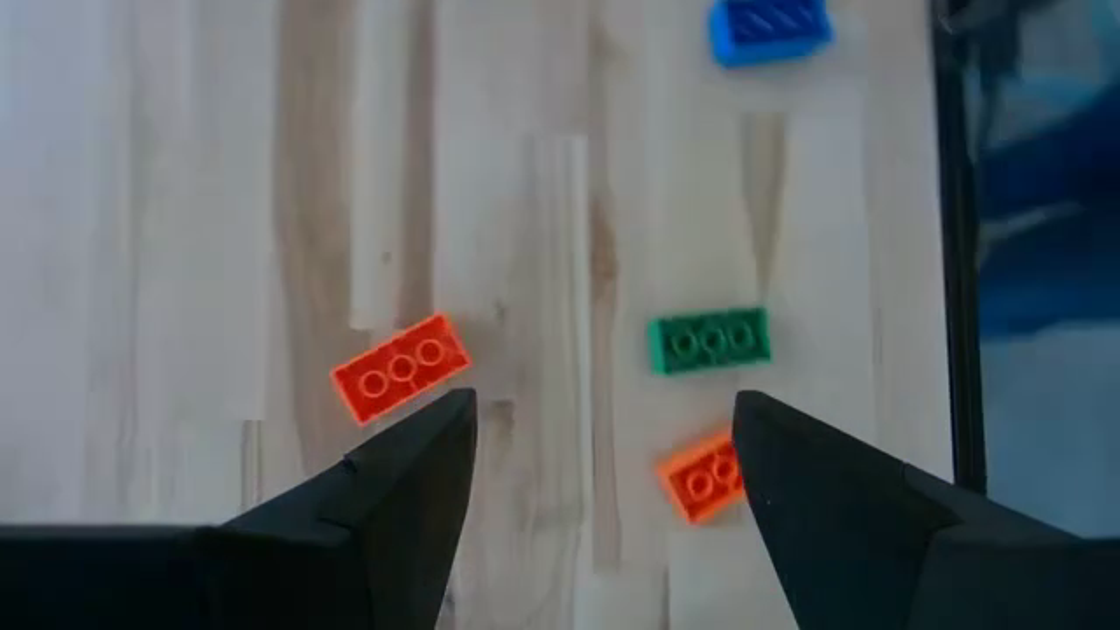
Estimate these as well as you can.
(1) Does the red block fit in 5 cm of space side to side? (yes/no)
Solution: yes
(2) Estimate the distance from the camera to the red block. Answer in centimetres. Reply in plain English.
Solution: Close to 29.6 cm.
(3) How big is the red block along its longest side (centimetres)? Reply in plain English.
Solution: 6.7 cm or so.
